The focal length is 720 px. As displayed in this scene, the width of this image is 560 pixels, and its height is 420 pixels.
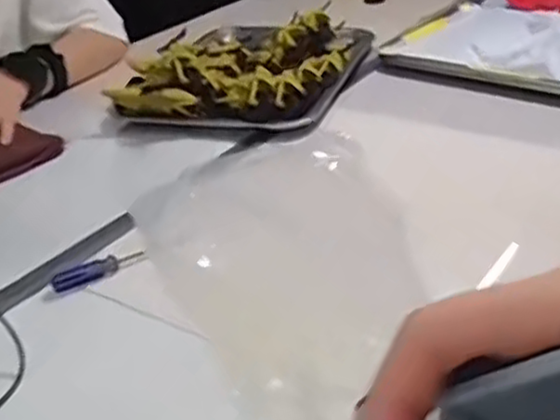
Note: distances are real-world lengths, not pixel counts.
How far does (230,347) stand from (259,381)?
0.020m

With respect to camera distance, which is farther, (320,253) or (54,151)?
(54,151)

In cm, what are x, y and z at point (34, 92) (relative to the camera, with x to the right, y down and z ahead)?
(-29.7, -14.3, 90.9)

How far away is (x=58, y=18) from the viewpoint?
1020 mm

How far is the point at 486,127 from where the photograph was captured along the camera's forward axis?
2.875 feet

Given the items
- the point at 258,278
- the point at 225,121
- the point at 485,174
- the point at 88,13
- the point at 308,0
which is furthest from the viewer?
the point at 308,0

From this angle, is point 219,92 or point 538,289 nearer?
point 538,289

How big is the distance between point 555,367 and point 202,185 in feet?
0.674

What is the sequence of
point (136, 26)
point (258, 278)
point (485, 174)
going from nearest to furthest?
point (258, 278)
point (485, 174)
point (136, 26)

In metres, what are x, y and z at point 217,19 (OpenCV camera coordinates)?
(-0.109, -0.336, 1.296)

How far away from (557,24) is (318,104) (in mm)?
341

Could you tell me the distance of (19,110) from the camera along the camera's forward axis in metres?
0.901

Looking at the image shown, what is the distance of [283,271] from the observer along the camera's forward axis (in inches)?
13.02

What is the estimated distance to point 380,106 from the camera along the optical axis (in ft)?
3.105

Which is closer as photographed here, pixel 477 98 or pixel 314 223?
pixel 314 223

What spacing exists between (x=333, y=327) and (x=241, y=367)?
0.149 ft

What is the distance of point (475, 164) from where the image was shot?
694 mm

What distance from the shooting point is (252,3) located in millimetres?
1291

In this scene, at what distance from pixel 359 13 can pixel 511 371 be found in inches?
43.93

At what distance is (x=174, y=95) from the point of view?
0.796m

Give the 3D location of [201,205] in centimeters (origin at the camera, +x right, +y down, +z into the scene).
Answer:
(-3.5, -0.2, 33.2)

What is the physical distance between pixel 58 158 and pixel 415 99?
0.434m

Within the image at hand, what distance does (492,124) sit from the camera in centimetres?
86.9
